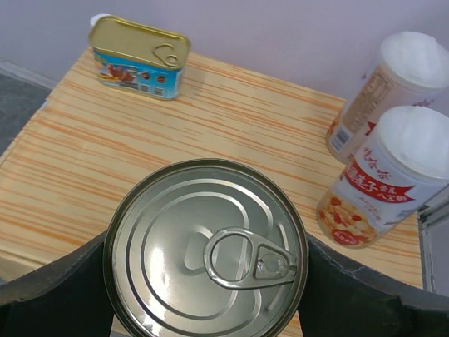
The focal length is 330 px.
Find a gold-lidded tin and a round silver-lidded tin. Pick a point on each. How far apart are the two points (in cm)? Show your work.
Gold-lidded tin: at (141, 58), depth ≈ 32.4 cm
Round silver-lidded tin: at (206, 245), depth ≈ 11.5 cm
Difference in the image plane ≈ 17.2 cm
Depth difference = 32.4 - 11.5 = 20.9 cm
Total distance = sqrt(difference in the image plane^2 + depth difference^2) = sqrt(17.2^2 + 20.9^2) = 27.1 cm
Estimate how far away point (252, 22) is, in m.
0.503
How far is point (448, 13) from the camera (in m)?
0.427
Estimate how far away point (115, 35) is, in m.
0.334
